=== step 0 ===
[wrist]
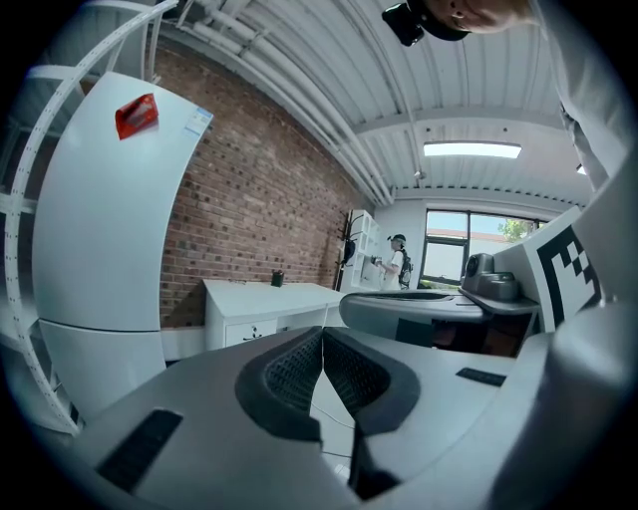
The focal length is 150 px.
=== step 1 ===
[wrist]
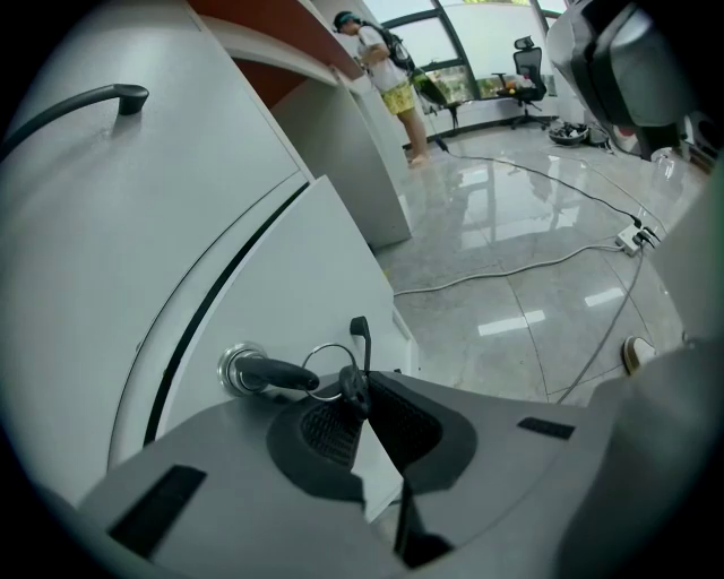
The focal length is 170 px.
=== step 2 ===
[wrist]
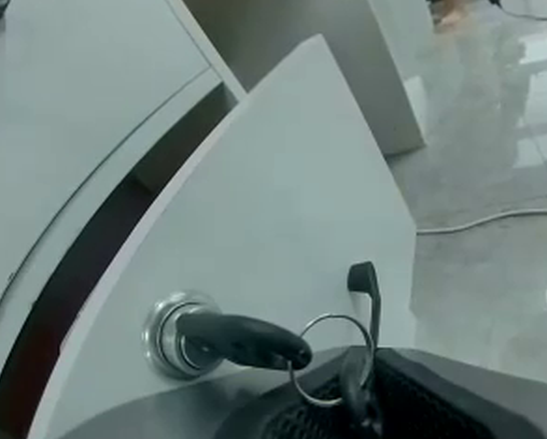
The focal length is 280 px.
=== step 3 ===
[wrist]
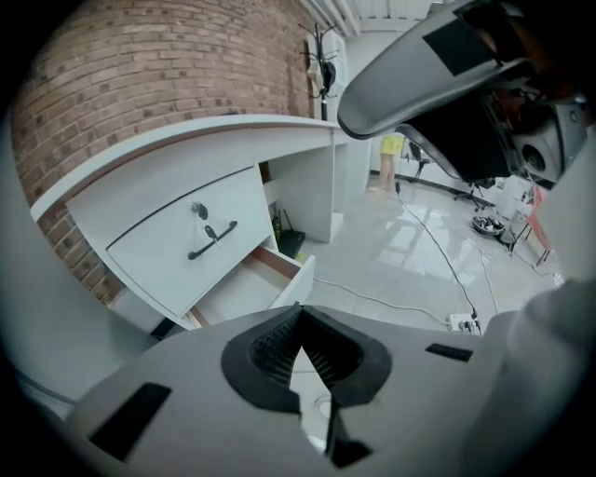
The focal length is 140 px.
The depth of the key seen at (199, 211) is 0.6 ft.
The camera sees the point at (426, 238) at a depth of 3.2 ft.
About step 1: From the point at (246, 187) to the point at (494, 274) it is 2.0 ft.
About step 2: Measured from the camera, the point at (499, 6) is 3.6 ft away.
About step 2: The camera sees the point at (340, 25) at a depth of 1.8 ft.
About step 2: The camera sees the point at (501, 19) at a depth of 3.2 ft.
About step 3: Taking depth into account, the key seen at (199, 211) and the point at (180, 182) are 0.2 ft apart.
